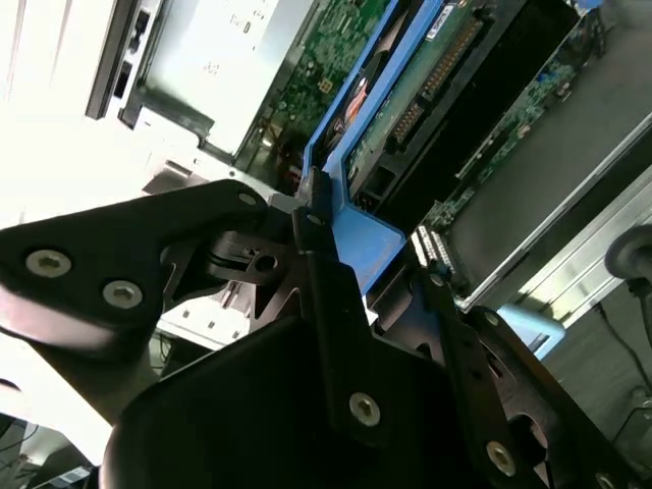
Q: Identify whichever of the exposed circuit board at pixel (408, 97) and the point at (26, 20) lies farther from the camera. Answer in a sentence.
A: Depth comparison of the exposed circuit board at pixel (408, 97) and the point at (26, 20): the farther is the point at (26, 20).
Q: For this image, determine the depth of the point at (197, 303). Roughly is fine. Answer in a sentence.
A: Looking through the camera, the point at (197, 303) is about 58 centimetres away.
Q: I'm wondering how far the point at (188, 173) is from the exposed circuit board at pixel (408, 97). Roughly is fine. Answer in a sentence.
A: From the exposed circuit board at pixel (408, 97) to the point at (188, 173) it is 35 centimetres.
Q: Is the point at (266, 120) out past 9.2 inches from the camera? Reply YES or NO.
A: YES
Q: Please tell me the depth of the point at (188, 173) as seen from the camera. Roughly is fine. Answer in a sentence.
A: Along the camera's viewing axis, the point at (188, 173) is 43 centimetres out.
